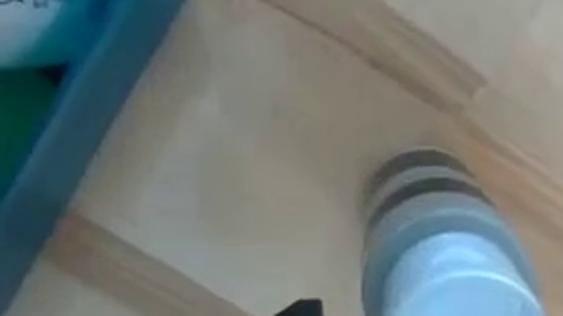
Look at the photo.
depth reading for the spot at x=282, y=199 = 200 mm.
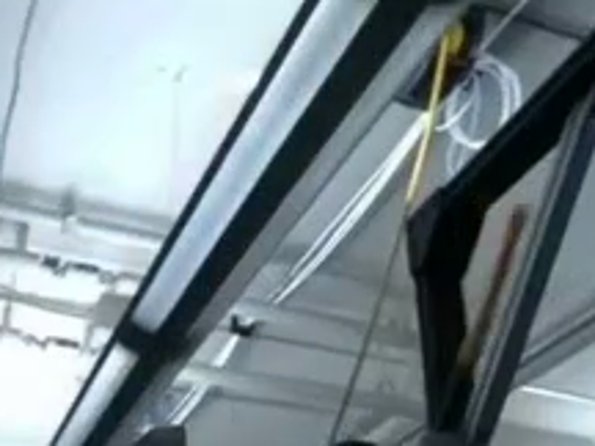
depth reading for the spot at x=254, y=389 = 3315 mm.
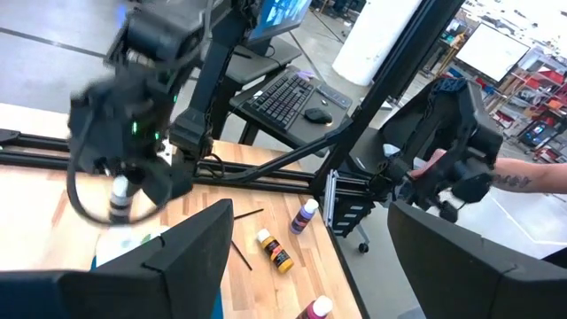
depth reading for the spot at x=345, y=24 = 5598 mm.
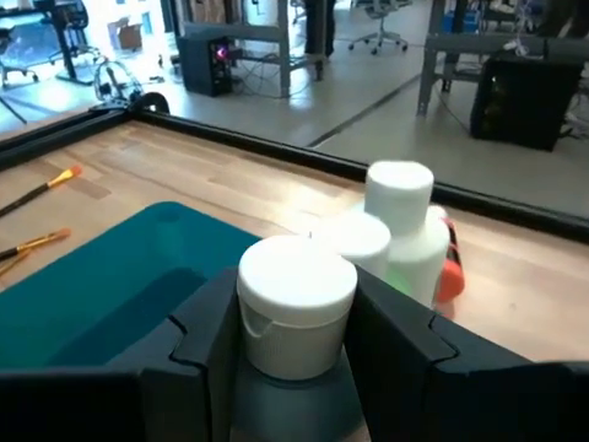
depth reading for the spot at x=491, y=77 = 2471 mm.
